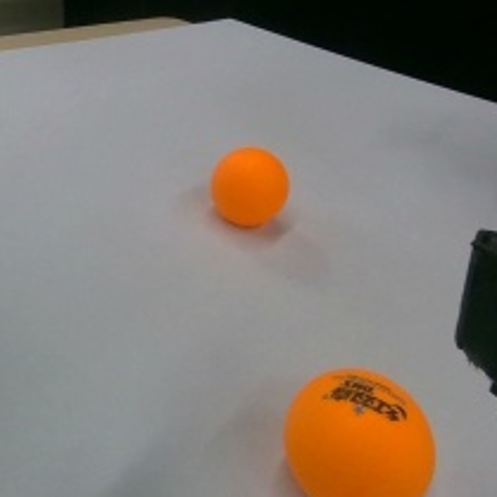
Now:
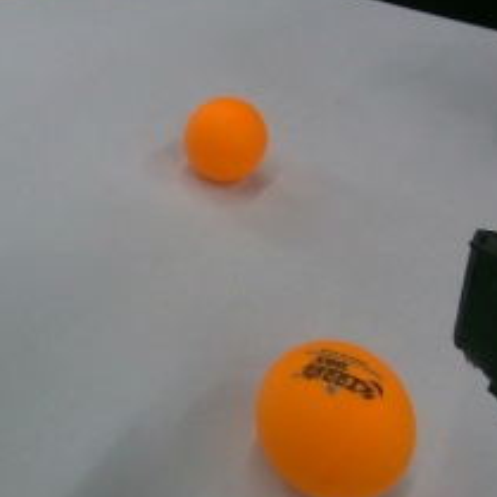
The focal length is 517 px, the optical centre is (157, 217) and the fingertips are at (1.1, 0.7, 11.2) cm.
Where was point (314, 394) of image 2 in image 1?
[343, 414]
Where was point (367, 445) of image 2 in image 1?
[392, 463]
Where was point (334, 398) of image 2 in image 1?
[361, 418]
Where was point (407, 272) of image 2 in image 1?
[421, 316]
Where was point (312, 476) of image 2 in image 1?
[339, 493]
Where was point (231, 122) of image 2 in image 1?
[257, 171]
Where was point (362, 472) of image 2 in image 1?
[386, 489]
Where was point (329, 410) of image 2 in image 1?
[357, 429]
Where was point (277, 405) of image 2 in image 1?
[306, 424]
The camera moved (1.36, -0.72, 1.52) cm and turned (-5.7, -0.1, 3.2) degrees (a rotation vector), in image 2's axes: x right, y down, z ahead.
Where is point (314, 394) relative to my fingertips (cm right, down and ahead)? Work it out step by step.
Same point in image 1: (343, 414)
Lens distortion: small
Without the rotation = (343, 414) rotated by (5.7, 0.1, -3.2) degrees = (347, 347)
Shift in y = 347 − 394 = -47 px
Pixels from centre = 347 − 217 = 130 px
Depth = (focal length × move down − pixels from centre × move ahead) / shift = (517 × (-0.72) − 130 × 1.52) / (-47) = (-372.24 − 197.6) / (-47) = -569.84 / (-47) = 12.1 cm
Right of the camera = (x − centre x) × depth / focal length = (314 − 157) × 12.1 / 517 = 3.7 cm
Down from the camera = (y − centre y) × depth / focal length = (394 − 217) × 12.1 / 517 = 4.1 cm
From the fingertips = (right, down, depth) − fingertips = (3.7, 4.1, 12.1) − (1.1, 0.7, 11.2) = (2.6, 3.4, 0.9) cm
Between the fingers? no
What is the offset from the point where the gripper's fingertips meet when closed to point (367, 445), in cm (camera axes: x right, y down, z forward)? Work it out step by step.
Same point in image 1: (392, 463)
Lens distortion: small
Without the rotation = (392, 463) rotated by (5.7, 0.1, -3.2) degrees = (395, 390)
Shift in y = 390 − 445 = -55 px
Pixels from centre = 390 − 217 = 173 px
Depth = (focal length × move down − pixels from centre × move ahead) / shift = (517 × (-0.72) − 173 × 1.52) / (-55) = (-372.24 − 262.96) / (-55) = -635.2 / (-55) = 11.5 cm
Right of the camera = (x − centre x) × depth / focal length = (367 − 157) × 11.5 / 517 = 4.7 cm
Down from the camera = (y − centre y) × depth / focal length = (445 − 217) × 11.5 / 517 = 5.1 cm
From the fingertips = (right, down, depth) − fingertips = (4.7, 5.1, 11.5) − (1.1, 0.7, 11.2) = (3.6, 4.4, 0.3) cm
Between the fingers? no
